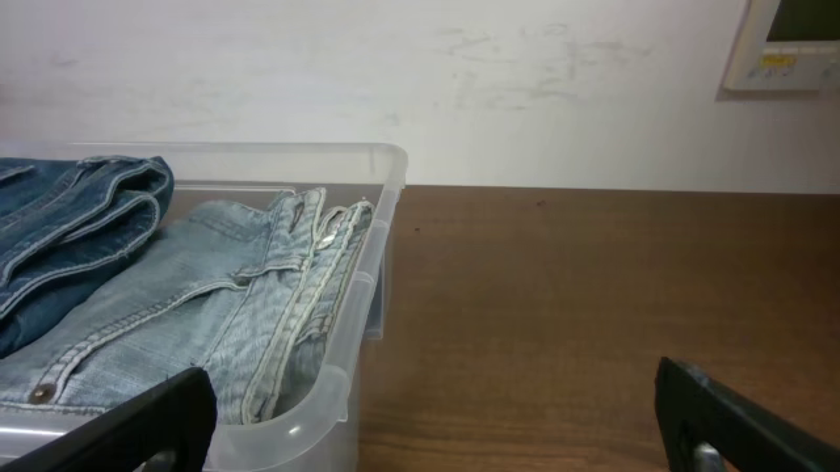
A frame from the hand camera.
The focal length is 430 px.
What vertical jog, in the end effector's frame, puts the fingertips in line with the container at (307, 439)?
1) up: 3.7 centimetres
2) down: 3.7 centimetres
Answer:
2
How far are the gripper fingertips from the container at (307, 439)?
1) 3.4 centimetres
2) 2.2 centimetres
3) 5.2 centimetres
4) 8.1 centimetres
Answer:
3
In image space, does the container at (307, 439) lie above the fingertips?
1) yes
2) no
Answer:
2
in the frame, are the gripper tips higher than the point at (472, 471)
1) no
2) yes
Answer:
2
